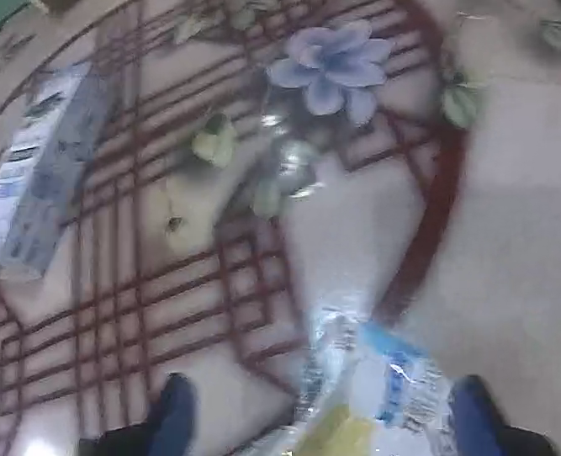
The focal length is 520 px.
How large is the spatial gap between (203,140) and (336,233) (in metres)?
0.109

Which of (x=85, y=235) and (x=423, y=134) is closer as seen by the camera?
(x=423, y=134)

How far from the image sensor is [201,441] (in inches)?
7.93

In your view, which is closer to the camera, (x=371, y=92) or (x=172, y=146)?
(x=371, y=92)

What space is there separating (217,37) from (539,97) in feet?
0.727

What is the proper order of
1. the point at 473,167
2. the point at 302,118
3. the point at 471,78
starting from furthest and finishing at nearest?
1. the point at 302,118
2. the point at 471,78
3. the point at 473,167

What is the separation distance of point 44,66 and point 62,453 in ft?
1.217

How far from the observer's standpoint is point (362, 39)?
288 millimetres

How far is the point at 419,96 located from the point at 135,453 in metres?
0.218

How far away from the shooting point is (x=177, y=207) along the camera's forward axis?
10.77 inches

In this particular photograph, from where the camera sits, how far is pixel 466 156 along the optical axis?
22.1cm

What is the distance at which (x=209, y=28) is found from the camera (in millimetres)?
358

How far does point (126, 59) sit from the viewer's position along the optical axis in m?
0.384

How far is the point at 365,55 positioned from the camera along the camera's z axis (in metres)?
0.279

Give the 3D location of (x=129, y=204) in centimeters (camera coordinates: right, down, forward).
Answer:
(-8.7, -1.4, 29.1)

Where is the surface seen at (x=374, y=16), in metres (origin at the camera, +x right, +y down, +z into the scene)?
(0.055, -0.130, 0.295)

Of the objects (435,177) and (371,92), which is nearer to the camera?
(435,177)

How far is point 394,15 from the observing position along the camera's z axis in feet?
0.948

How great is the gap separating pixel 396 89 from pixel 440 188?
68mm

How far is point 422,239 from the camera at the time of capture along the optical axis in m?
0.209

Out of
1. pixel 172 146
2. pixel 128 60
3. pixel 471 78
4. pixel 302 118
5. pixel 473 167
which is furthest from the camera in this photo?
pixel 128 60

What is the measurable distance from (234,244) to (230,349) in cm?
5.2

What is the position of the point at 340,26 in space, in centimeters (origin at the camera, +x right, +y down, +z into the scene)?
(3.5, -12.5, 30.1)
